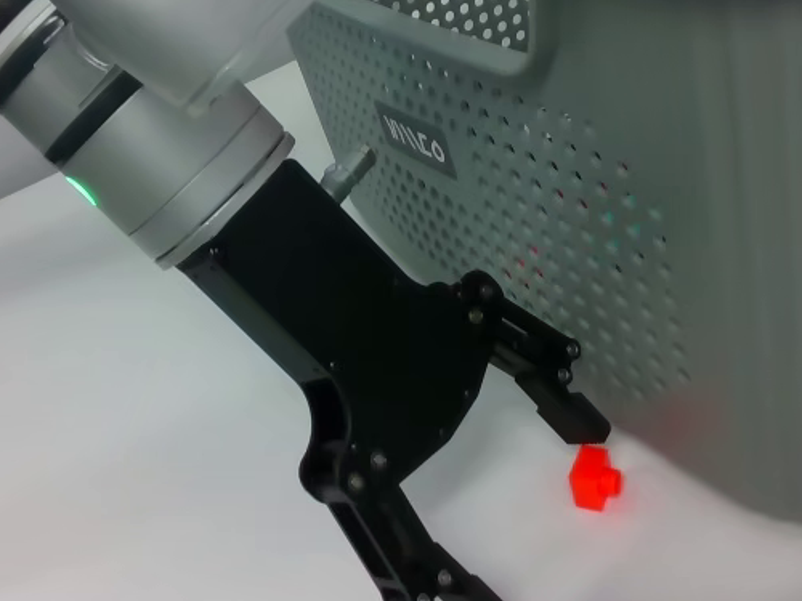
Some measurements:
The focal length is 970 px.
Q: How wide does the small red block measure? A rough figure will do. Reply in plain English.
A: Just about 17 mm.
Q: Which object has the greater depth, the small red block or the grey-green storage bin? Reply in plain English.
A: That would be the small red block.
